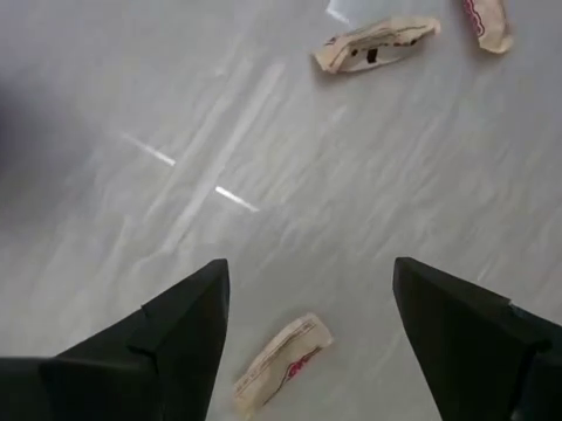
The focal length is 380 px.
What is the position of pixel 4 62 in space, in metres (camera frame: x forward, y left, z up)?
(0.242, 0.180, 0.096)

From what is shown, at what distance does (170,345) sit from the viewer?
0.07m

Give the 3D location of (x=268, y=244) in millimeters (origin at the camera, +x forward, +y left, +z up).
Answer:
(246, 8, -22)

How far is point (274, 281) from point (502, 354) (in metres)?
0.19

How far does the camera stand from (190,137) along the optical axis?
0.811 feet

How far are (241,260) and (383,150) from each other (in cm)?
11.8

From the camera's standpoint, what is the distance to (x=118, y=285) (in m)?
0.24

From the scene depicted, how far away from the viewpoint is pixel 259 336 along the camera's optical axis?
0.24 metres

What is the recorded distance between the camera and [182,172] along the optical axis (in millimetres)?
246

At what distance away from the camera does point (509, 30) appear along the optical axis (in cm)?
25.6

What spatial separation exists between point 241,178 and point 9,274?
0.16 m

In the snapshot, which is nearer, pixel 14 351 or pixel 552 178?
pixel 14 351

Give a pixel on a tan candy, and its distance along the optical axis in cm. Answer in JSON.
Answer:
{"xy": [281, 363], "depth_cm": 22.8}

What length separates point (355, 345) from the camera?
24.6 cm

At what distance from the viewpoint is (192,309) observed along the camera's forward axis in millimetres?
77

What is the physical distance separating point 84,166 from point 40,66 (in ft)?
0.24
